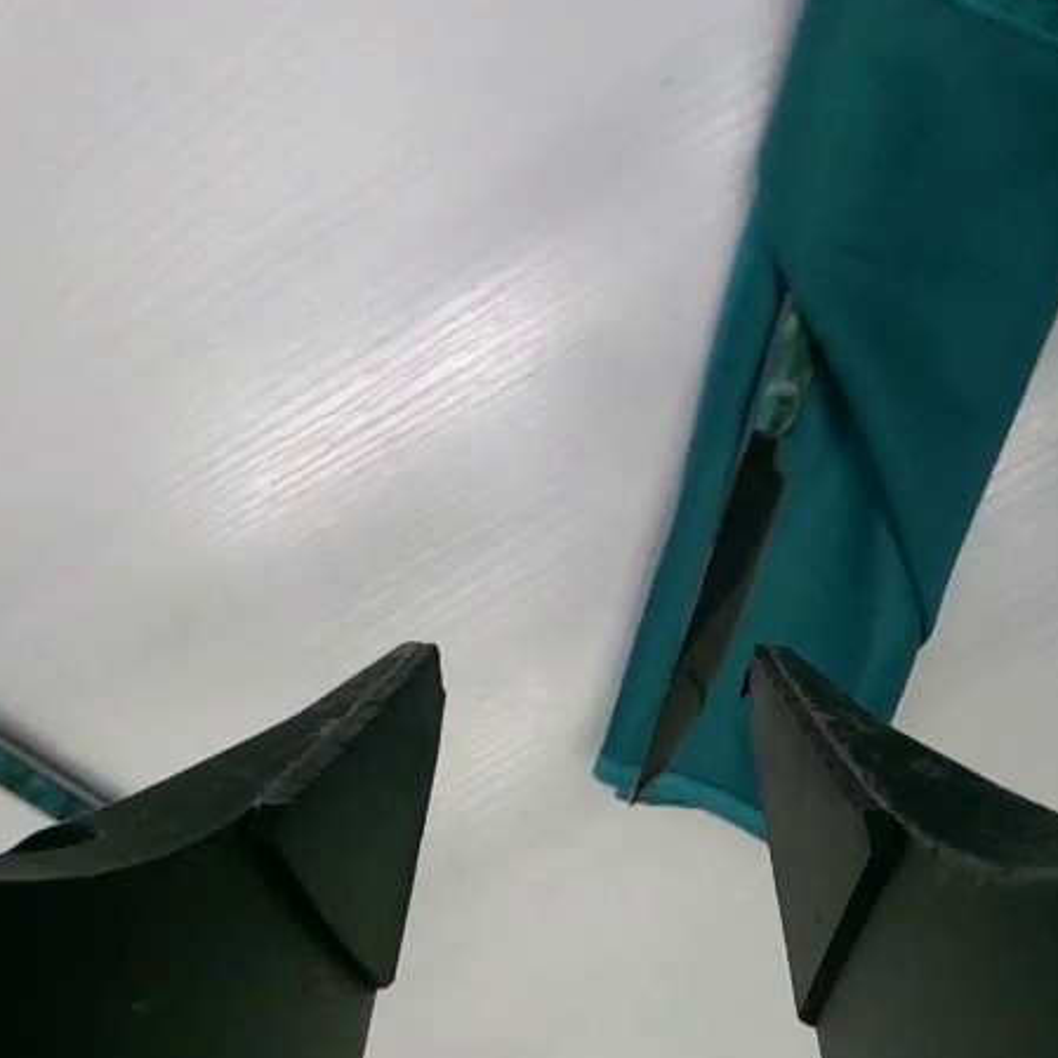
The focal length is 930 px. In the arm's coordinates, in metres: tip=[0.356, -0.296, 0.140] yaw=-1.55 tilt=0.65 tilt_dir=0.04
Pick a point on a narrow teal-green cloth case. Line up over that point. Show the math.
Narrow teal-green cloth case: at (955, 116)
Where the gripper would land: (614, 513)
Error right in the picture: about 0.083 m
Error up in the picture: about 0.101 m
Picture right, in the arm's axes = (cos(yaw), sin(yaw)) = (cos(-1.55), sin(-1.55)) = (0.021, -1.000)
Picture up, in the arm's axes = (-sin(yaw), cos(yaw)) = (1.000, 0.021)
Move = error right * picture right + error up * picture up = 0.083 * (0.021, -1.000) + 0.101 * (1.000, 0.021) = (0.103, -0.081) m
Target = tip + move = (0.356, -0.296) + (0.103, -0.081) = (0.459, -0.377) m
Length of the move = sqrt(0.103^2 + (-0.081)^2) = 0.131 m
Lined up to begin with (within 0.02 m)? 0.131 >= 0.02, so no
